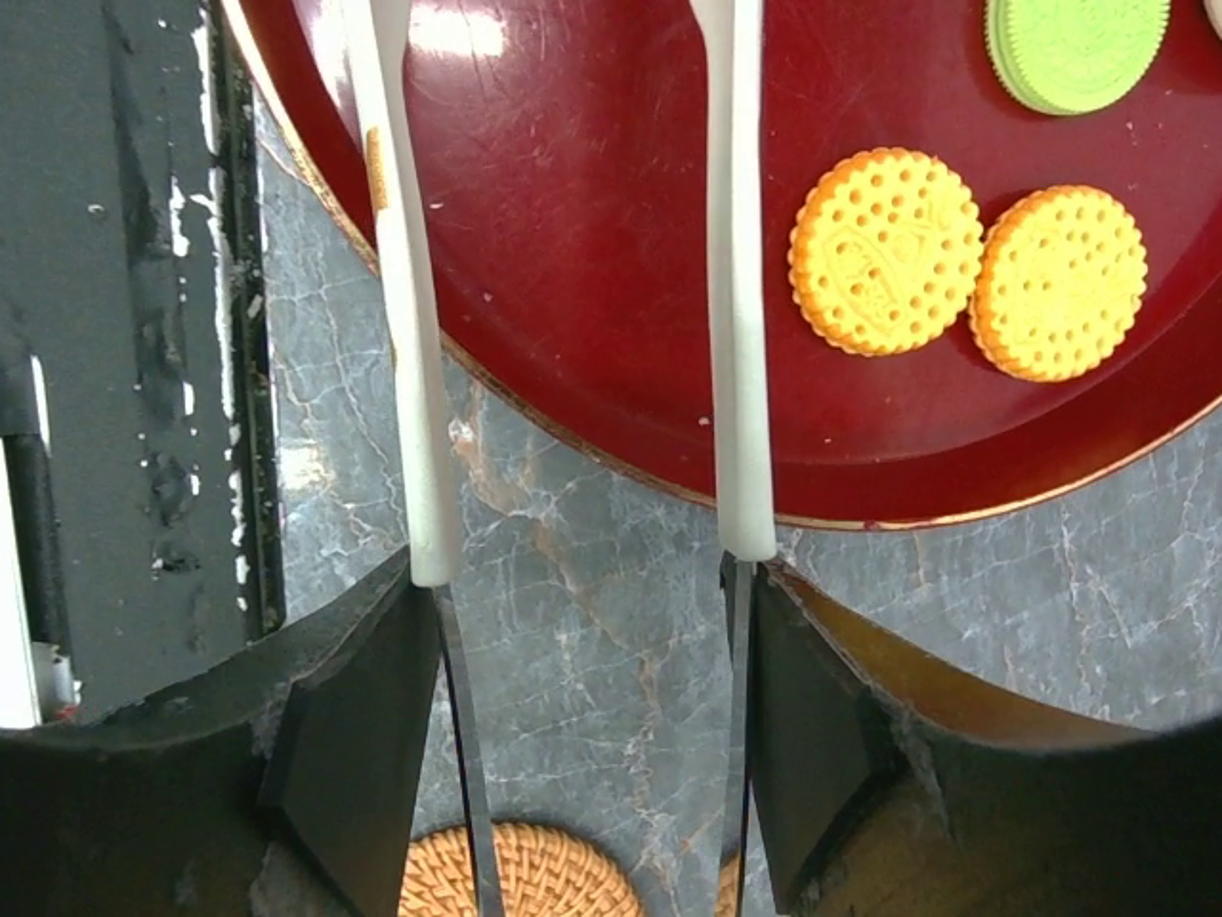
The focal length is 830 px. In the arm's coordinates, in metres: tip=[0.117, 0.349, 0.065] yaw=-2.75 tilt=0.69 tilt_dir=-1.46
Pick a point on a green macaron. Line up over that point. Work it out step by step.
Green macaron: at (1079, 42)
Where the gripper would land: (534, 477)
Error right in the picture ≈ 0.128 m
Error up in the picture ≈ 0.103 m
Picture right, in the arm's axes = (cos(yaw), sin(yaw)) = (cos(-2.75), sin(-2.75)) = (-0.924, -0.382)
Picture up, in the arm's axes = (-sin(yaw), cos(yaw)) = (0.382, -0.924)
Move = error right × picture right + error up × picture up = 0.128 × (-0.924, -0.382) + 0.103 × (0.382, -0.924) = (-0.079, -0.144) m
New position = tip + move = (0.117, 0.349) + (-0.079, -0.144) = (0.038, 0.205) m
Length of the move = √((-0.079)² + (-0.144)²) = 0.164 m
Lined up before the move (within 0.02 m)? 0.164 ≥ 0.02, so no
